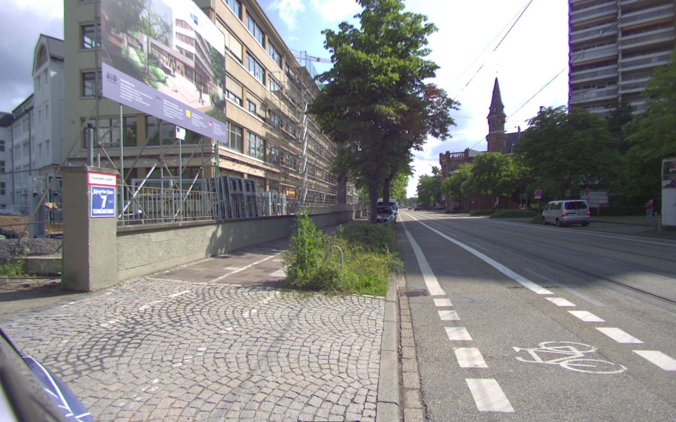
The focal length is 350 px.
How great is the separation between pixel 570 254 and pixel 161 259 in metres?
10.5

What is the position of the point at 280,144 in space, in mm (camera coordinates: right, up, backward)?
(-6391, 7811, -43031)

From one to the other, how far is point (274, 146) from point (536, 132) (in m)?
27.5

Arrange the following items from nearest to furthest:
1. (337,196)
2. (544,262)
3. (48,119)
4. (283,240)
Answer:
(544,262)
(283,240)
(48,119)
(337,196)

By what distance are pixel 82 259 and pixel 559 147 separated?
121 feet

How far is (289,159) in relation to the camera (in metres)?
41.3

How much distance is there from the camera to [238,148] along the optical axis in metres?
33.0

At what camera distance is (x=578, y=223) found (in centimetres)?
2509

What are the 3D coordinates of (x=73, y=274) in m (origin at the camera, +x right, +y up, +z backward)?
(-4.92, -1.18, -6.66)

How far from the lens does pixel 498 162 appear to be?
57.9 m

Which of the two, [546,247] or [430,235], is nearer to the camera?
[546,247]

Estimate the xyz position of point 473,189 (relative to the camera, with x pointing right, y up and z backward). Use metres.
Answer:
(24.57, 3.45, -61.34)

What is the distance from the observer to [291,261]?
8.84m

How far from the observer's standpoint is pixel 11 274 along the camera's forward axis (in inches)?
257

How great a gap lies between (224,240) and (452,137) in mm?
20250

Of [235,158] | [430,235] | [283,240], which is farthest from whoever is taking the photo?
[235,158]

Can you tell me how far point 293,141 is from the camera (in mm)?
44490

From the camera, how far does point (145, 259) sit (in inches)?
272

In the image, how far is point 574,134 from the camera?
30.2 m

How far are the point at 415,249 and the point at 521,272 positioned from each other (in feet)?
16.1

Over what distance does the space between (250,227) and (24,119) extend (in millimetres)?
71213

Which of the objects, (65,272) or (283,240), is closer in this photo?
(65,272)

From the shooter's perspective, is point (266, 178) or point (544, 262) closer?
point (544, 262)
